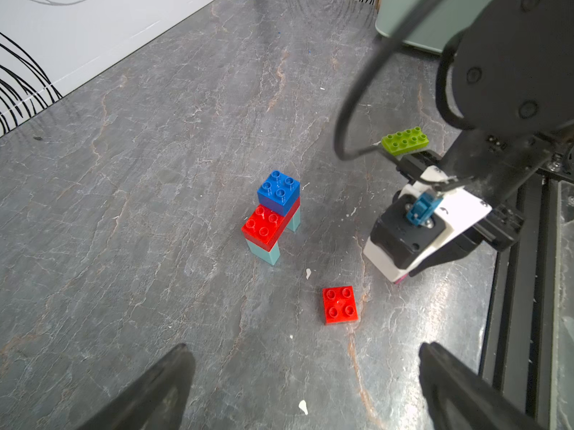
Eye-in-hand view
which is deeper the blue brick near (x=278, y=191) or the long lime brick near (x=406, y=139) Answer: the long lime brick
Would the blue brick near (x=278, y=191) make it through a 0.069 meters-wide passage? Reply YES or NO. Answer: YES
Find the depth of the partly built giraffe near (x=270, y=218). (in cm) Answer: 24.2 centimeters
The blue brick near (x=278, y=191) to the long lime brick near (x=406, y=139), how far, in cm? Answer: 23.9 centimeters
